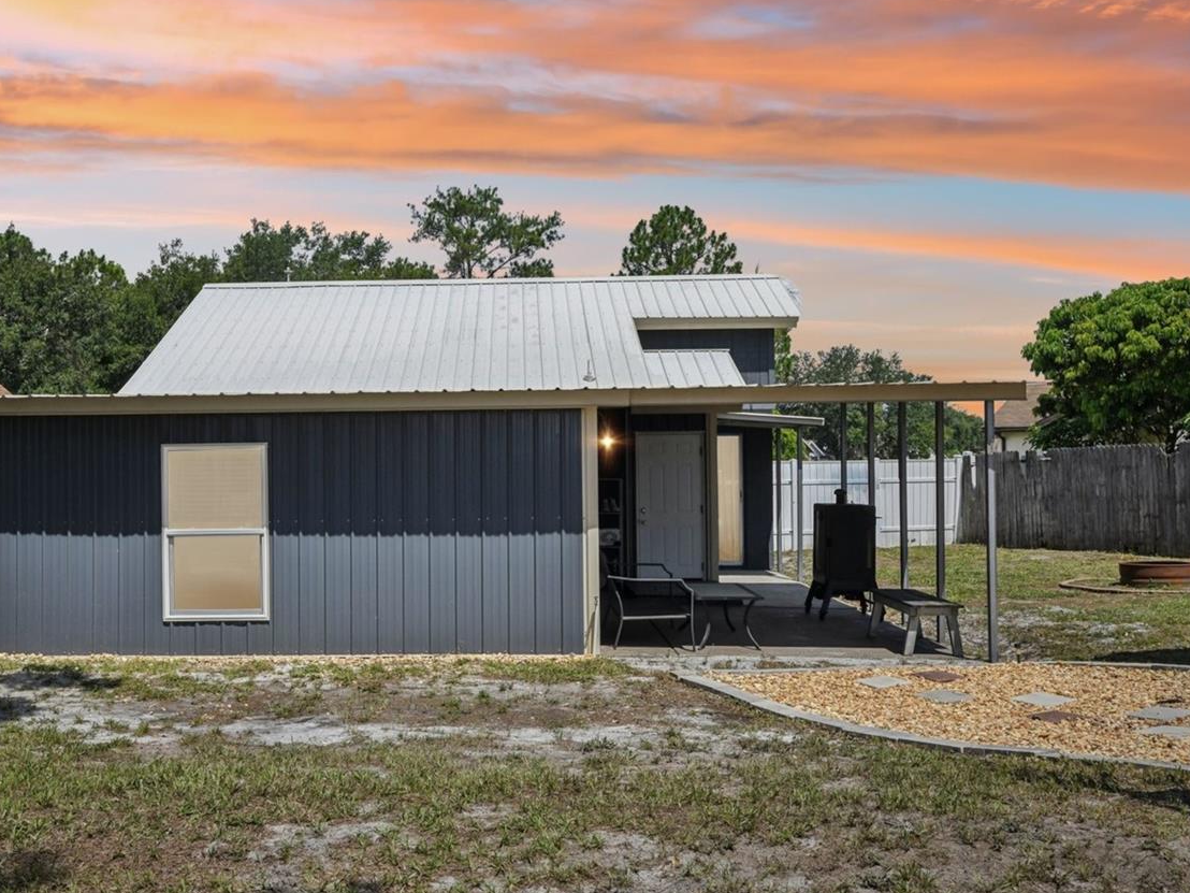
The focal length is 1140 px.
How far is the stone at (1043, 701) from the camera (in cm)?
776.0
